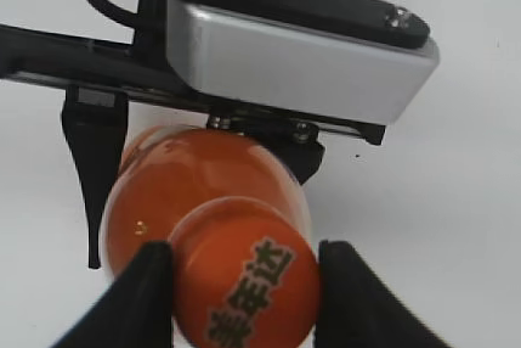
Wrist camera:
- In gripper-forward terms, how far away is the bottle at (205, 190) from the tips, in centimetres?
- Approx. 3.4 centimetres
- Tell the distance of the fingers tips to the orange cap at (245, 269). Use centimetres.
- Approx. 1.3 centimetres
